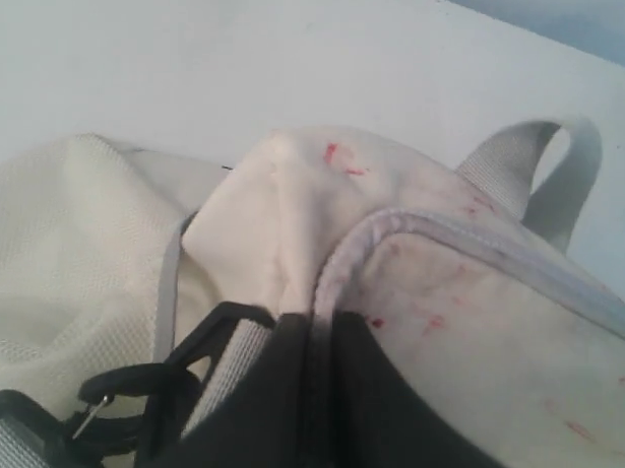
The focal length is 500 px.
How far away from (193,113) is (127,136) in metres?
0.05

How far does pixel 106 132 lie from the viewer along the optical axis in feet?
0.98

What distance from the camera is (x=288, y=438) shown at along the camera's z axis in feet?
0.23

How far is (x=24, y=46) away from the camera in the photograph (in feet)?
0.94

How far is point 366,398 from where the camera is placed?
8.1 cm

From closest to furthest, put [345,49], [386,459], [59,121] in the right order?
1. [386,459]
2. [59,121]
3. [345,49]

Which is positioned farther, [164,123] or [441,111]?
[441,111]

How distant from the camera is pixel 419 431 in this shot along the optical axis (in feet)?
0.24

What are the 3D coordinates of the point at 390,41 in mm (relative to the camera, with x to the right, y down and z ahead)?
(70, -172, 441)

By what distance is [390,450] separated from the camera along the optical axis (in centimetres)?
6.7

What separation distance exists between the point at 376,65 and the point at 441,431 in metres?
0.40

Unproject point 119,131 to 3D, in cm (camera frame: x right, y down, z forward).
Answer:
(-11.8, -6.3, 30.4)

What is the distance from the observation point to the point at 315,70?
391 mm

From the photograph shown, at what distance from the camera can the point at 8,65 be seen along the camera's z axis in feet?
0.92

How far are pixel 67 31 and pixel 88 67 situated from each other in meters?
0.03

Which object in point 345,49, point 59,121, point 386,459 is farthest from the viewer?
point 345,49

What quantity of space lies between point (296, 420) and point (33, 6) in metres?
0.32

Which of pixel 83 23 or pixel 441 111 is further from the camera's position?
pixel 441 111

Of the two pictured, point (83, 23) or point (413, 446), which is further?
point (83, 23)

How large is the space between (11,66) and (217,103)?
0.12 meters

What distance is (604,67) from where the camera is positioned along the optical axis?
586 millimetres

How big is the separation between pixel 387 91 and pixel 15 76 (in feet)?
0.91

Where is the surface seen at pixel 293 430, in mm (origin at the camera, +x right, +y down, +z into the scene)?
(-3, 28, 73)
